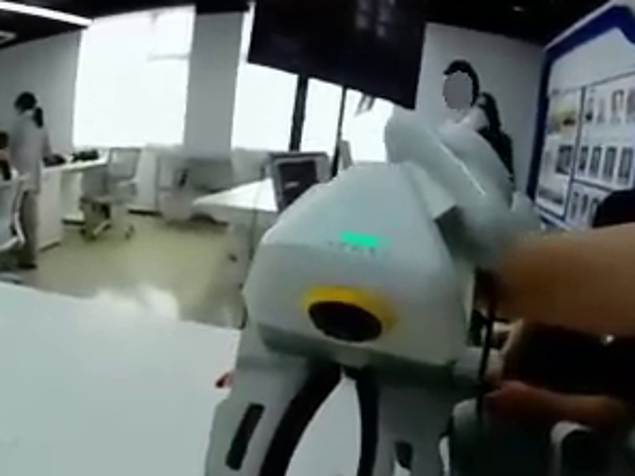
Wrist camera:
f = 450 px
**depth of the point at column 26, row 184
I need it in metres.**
Approximately 2.98 m

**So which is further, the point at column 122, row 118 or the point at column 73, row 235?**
The point at column 122, row 118

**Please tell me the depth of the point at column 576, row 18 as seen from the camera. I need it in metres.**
Approximately 3.11 m

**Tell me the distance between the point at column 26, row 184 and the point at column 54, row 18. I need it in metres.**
Approximately 2.76 m

